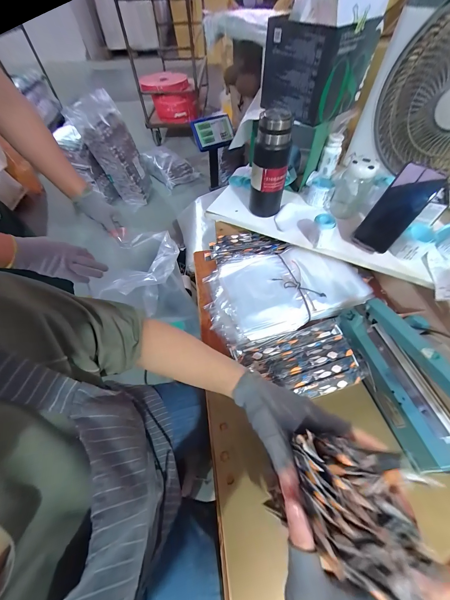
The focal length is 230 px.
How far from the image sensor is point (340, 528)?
190 mm

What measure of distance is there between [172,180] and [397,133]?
1.577m

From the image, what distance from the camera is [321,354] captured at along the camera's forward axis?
1.564 feet

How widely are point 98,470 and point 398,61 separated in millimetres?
854

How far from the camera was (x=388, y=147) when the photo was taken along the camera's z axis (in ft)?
1.941

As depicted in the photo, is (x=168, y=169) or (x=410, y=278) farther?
(x=168, y=169)

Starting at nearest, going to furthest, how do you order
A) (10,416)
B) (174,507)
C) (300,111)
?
(10,416), (174,507), (300,111)

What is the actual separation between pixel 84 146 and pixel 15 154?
473mm

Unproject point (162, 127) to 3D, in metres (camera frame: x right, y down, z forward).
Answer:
(-0.577, -1.602, 2.142)

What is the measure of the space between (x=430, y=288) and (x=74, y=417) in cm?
64.7

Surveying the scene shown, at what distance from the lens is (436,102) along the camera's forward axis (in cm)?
47.1

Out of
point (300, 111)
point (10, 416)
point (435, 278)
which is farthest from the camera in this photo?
point (300, 111)

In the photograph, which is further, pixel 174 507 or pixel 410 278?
pixel 410 278

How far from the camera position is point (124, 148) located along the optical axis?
4.948 feet

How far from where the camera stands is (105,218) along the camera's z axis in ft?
2.146

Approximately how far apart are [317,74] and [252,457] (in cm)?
74.7

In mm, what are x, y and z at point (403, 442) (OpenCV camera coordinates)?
(315, 252, 408)

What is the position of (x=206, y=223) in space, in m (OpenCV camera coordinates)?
(-0.084, -0.348, 1.048)

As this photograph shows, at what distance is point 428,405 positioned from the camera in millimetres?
386

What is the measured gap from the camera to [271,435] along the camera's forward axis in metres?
0.251

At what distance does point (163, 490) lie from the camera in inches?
16.18

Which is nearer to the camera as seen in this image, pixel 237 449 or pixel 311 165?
pixel 237 449

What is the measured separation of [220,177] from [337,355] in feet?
5.635
